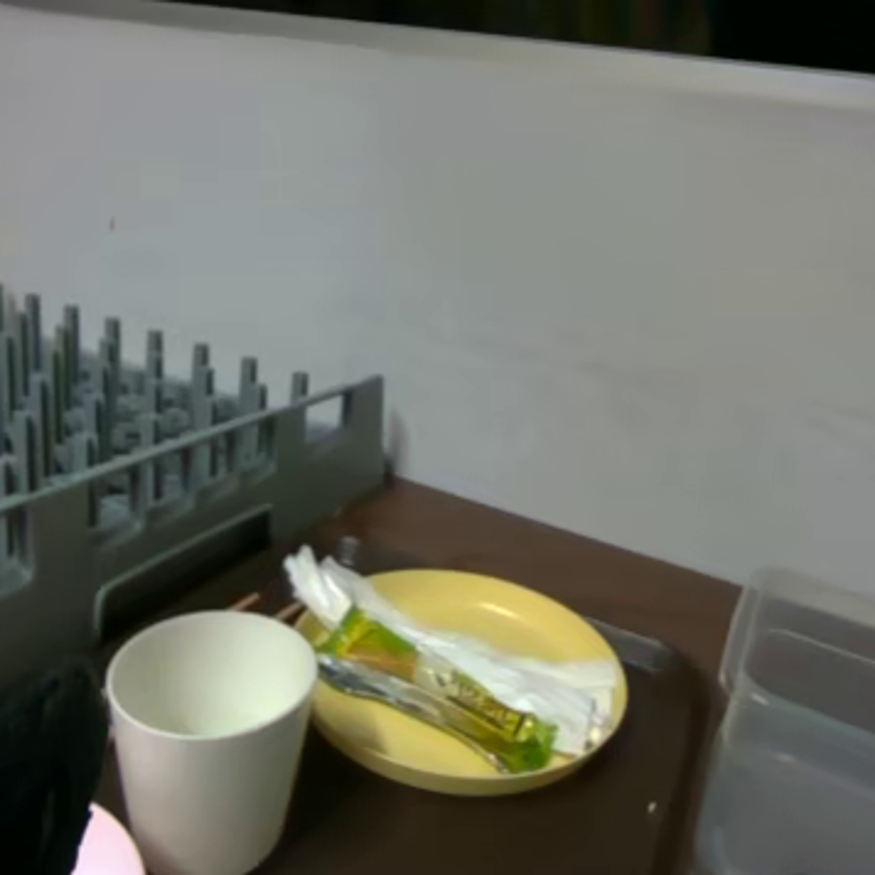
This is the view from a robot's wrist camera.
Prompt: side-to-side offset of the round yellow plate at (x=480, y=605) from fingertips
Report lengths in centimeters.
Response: 0.7 centimetres left

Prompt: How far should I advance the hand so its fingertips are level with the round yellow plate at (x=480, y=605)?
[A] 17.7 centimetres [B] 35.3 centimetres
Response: B

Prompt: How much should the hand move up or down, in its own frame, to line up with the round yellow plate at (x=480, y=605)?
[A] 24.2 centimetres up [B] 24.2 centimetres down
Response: B

